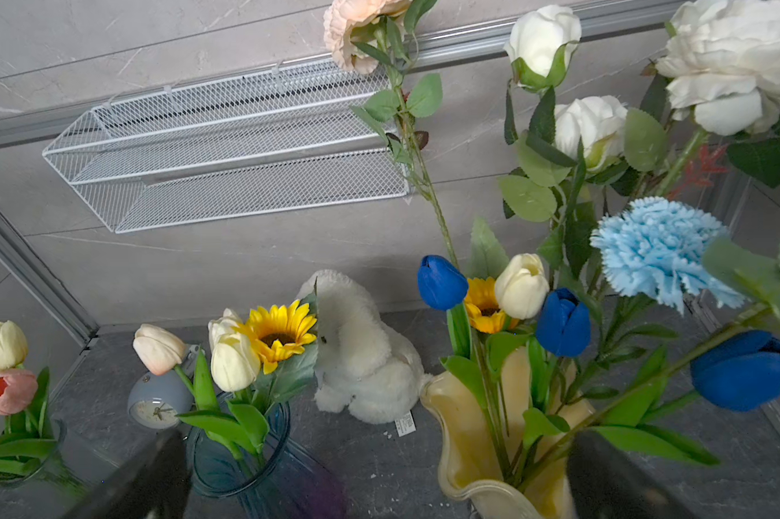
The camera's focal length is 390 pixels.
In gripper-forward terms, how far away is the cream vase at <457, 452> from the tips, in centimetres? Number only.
13.9
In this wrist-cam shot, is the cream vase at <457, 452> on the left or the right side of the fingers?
right
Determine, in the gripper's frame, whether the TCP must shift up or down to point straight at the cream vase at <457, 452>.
down
